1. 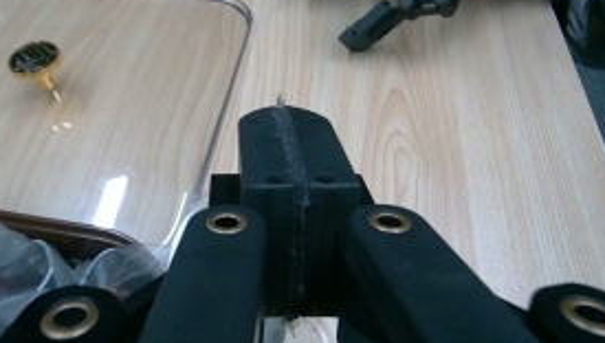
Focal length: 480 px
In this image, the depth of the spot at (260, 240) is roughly 0.075m.
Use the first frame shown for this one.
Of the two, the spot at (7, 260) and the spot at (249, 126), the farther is the spot at (7, 260).
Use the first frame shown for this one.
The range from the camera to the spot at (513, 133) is 0.306m.
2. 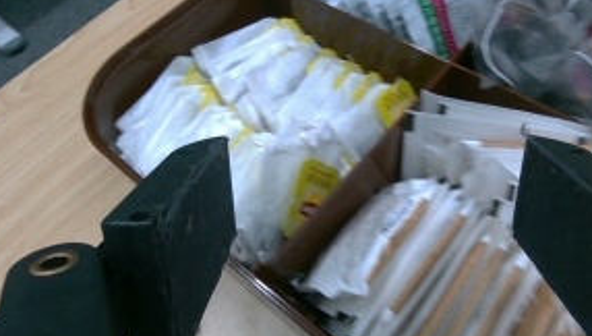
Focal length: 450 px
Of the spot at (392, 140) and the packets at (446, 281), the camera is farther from the spot at (392, 140).
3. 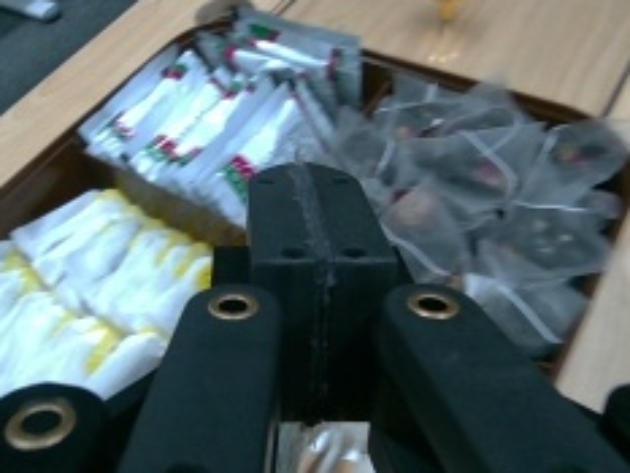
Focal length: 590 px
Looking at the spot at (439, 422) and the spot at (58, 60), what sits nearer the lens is the spot at (439, 422).
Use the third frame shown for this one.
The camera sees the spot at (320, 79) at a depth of 0.300m.
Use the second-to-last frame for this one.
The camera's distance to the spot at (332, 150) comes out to 0.186m.
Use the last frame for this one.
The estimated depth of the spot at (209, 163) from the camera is 0.272m.
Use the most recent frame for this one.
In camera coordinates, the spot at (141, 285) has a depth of 0.268m.
